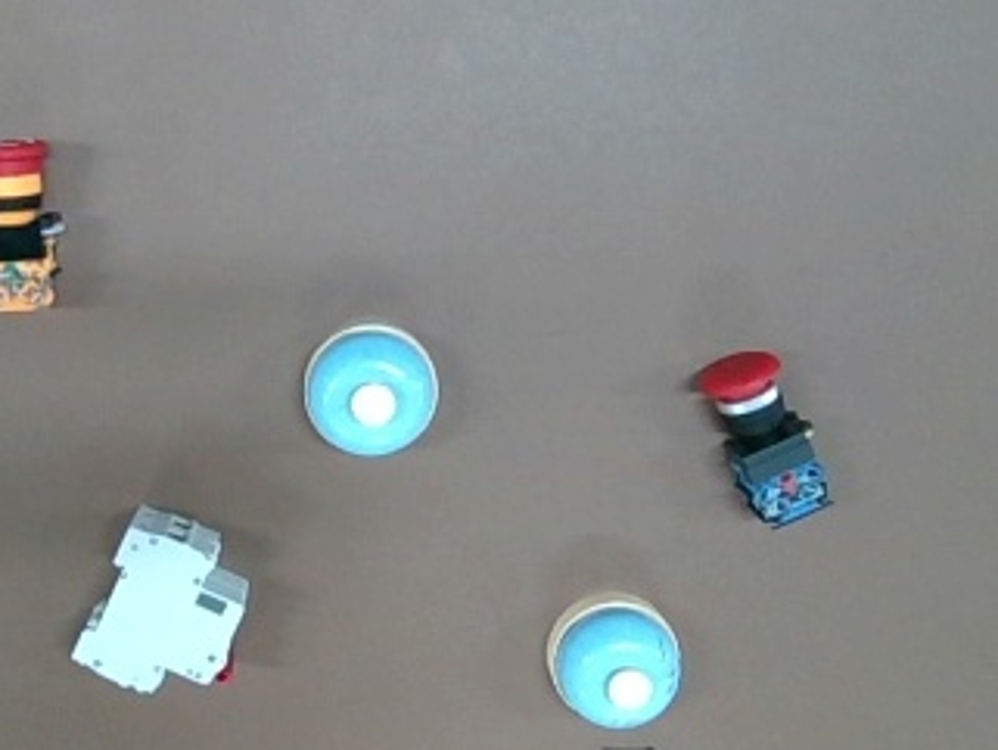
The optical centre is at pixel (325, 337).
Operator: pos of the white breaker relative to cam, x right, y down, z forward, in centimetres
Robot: [-7.4, 12.4, 56.6]
